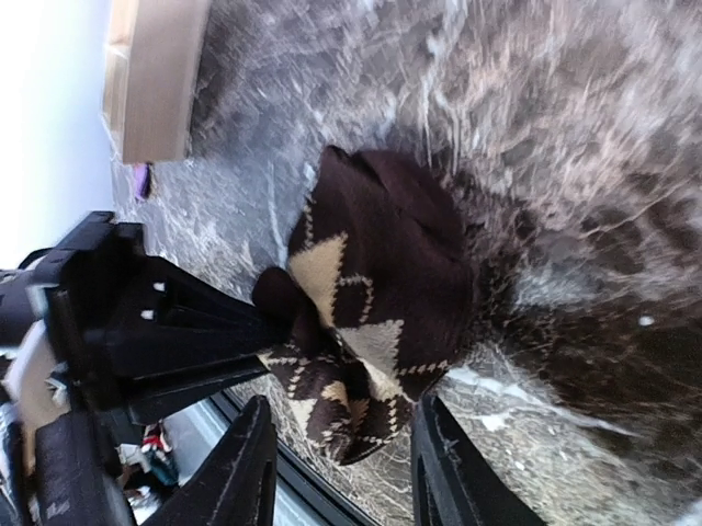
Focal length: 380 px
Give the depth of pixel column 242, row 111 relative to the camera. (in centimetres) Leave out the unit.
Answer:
19.6
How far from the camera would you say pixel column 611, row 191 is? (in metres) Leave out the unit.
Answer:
0.074
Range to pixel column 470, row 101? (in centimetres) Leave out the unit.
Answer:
9.8
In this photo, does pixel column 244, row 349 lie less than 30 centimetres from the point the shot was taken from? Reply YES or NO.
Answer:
YES
